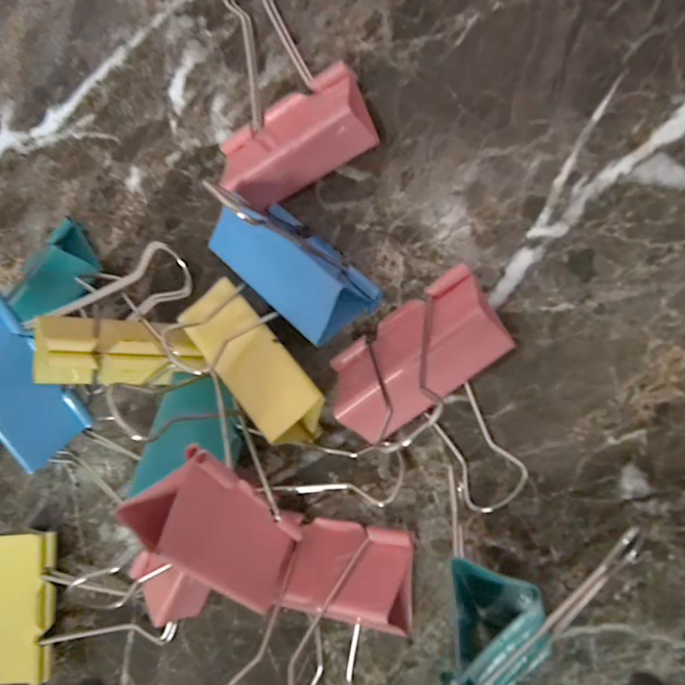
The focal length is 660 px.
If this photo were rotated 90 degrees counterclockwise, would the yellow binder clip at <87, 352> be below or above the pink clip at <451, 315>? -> below
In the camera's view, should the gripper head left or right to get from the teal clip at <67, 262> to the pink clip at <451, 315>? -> right
